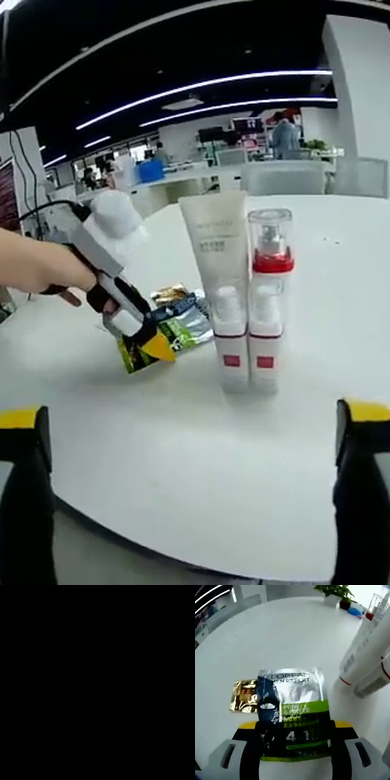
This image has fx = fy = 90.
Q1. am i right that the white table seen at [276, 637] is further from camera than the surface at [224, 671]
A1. yes

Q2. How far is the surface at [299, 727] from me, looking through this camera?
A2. The depth is 118 millimeters.

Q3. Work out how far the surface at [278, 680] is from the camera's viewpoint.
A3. It's roughly 156 millimeters from the lens.

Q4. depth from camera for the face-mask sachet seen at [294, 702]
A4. 137 millimeters from the camera.

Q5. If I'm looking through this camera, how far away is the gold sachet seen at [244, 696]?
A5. Estimated at 144 millimeters.

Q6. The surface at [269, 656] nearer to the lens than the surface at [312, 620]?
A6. yes

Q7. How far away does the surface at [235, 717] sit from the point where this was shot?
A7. The camera is 127 millimeters from the surface at [235, 717].

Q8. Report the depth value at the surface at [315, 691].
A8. I'd estimate 144 millimeters.

